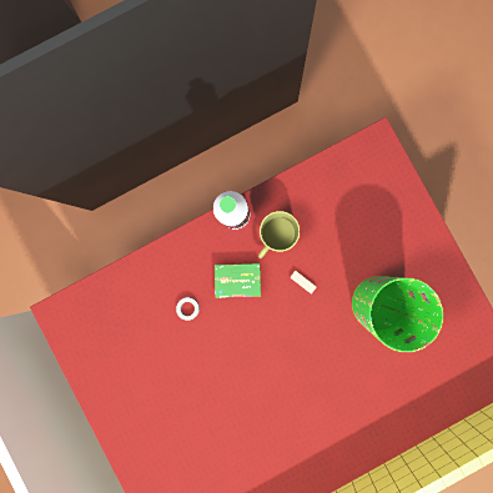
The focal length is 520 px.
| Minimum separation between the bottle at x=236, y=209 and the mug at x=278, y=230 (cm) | 3.3 centimetres |
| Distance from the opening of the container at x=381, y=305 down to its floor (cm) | 23.1 centimetres |
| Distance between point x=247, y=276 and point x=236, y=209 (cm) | 20.3 centimetres |
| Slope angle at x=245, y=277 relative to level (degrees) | 0° |
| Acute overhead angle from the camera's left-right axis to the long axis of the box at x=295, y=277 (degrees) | 38° |
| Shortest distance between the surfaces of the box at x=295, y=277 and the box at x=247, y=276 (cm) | 6.6 centimetres |
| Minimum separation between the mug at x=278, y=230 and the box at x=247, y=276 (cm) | 1.5 centimetres |
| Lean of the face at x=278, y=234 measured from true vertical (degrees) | 90° |
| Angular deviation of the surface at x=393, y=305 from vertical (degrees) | 90° |
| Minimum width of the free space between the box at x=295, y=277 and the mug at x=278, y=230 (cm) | 5.2 centimetres |
